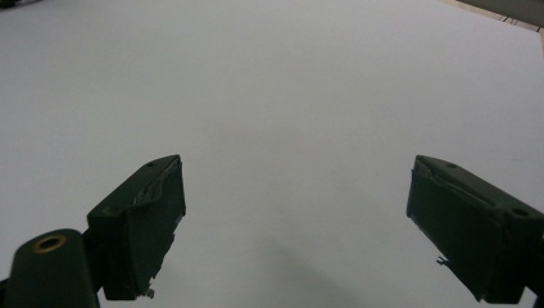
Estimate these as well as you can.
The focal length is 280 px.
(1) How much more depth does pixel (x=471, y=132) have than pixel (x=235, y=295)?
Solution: 89 mm.
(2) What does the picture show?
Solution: Two dark, worn gripper fingers are held apart over a plain, empty white surface.
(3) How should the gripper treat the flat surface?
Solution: Avoid pressing or scraping it.
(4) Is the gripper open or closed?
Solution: It's open.
